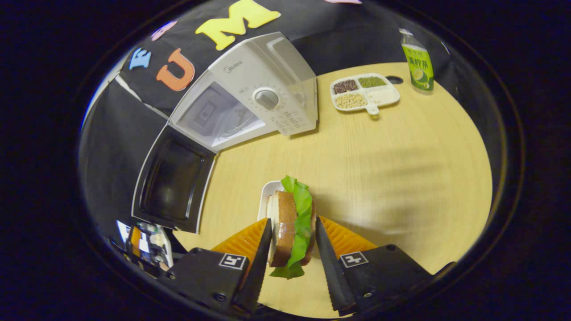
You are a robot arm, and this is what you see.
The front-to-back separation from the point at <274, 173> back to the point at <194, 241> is 5 centimetres.
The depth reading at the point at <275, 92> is 20 centimetres.
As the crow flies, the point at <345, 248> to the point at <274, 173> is 23 centimetres.
